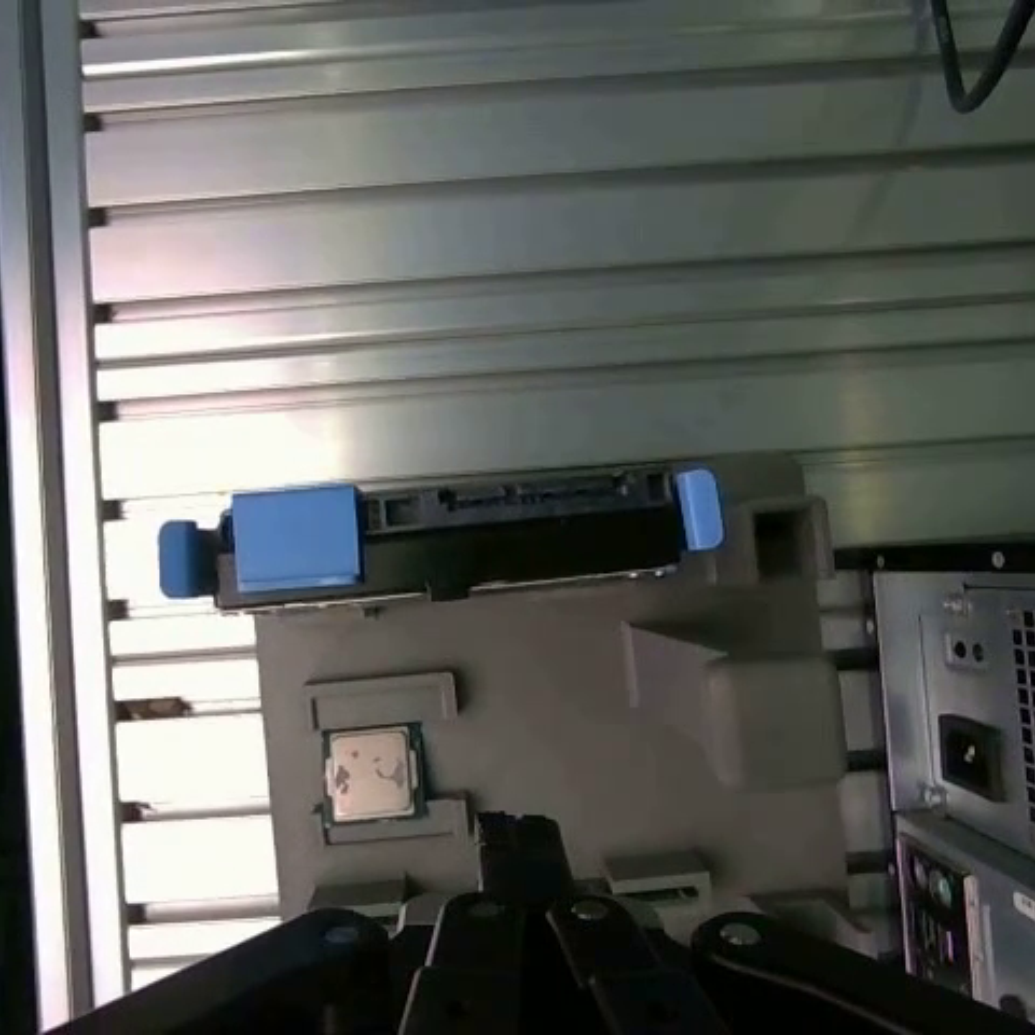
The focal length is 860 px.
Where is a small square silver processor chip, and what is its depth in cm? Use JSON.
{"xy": [374, 764], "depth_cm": 31.9}
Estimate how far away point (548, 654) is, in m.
0.33
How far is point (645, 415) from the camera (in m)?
0.34
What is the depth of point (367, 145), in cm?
34.4
